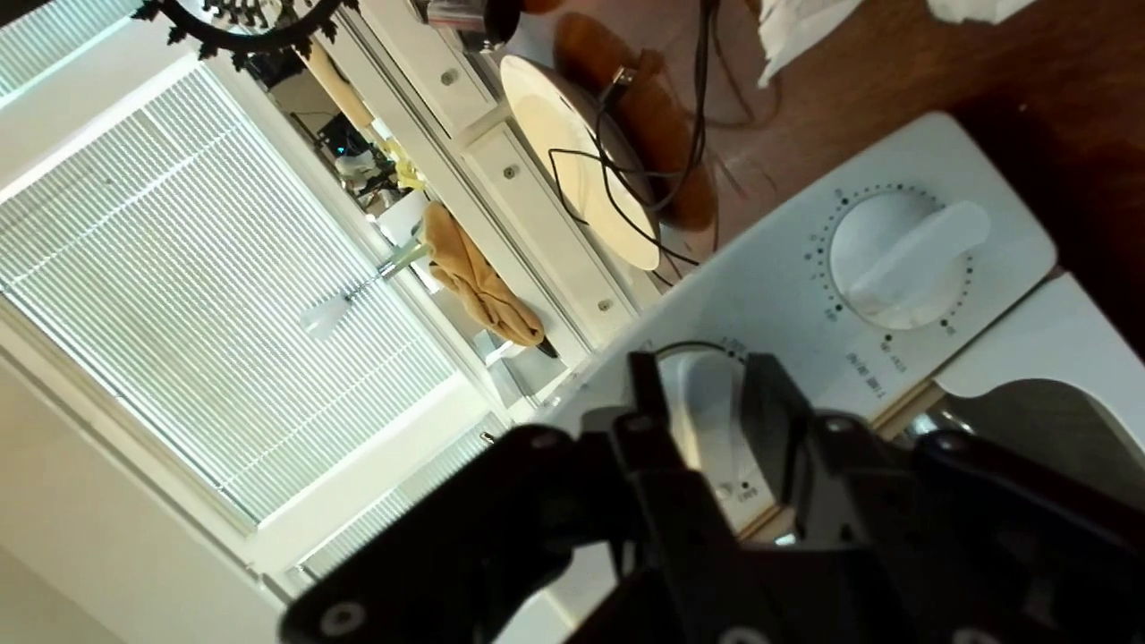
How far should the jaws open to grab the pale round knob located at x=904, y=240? 3.6cm
